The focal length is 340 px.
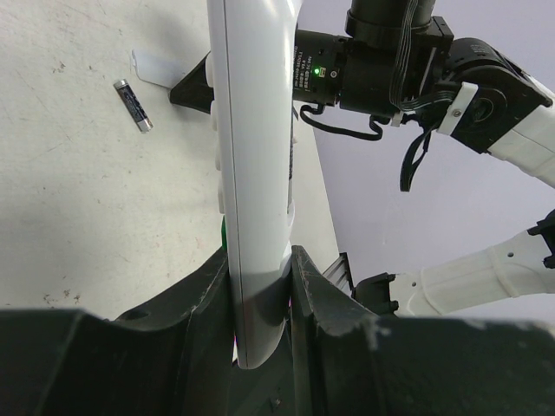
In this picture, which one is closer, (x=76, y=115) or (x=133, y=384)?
(x=133, y=384)

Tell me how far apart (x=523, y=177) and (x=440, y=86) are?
22.93 inches

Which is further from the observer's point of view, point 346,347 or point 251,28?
point 251,28

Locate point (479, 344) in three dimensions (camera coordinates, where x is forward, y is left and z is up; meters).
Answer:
(0.032, -0.019, -0.013)

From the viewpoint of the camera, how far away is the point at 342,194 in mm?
825

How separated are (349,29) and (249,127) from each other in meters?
0.214

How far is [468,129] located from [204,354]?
255 mm

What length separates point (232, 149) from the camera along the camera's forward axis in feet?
0.269

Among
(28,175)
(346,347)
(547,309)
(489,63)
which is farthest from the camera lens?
(547,309)

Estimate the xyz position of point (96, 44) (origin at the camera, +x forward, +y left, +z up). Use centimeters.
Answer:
(25.7, 13.6, 12.7)

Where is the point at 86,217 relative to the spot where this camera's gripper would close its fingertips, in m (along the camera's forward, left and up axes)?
(0.073, 0.120, 0.013)

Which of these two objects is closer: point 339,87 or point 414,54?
point 414,54

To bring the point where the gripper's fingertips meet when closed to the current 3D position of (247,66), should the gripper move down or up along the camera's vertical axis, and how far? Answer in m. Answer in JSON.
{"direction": "up", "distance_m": 0.048}

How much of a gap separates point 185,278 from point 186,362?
0.135 ft

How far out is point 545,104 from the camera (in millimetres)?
241

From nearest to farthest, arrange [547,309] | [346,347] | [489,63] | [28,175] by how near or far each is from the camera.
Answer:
[346,347] < [28,175] < [489,63] < [547,309]

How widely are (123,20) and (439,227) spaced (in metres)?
0.701

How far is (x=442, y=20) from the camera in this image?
24.8cm

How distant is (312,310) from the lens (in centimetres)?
7.7

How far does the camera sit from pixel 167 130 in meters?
0.315

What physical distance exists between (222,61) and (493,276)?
0.455m

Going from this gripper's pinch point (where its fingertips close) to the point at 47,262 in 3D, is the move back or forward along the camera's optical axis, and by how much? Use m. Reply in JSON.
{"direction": "forward", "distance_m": 0.045}

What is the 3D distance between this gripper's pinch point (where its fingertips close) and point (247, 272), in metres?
0.047

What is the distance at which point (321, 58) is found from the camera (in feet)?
0.859

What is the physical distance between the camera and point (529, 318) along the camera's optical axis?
701 mm

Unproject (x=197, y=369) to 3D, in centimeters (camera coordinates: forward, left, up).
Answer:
(7.0, 1.6, -3.3)

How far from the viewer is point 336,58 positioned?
0.260 meters
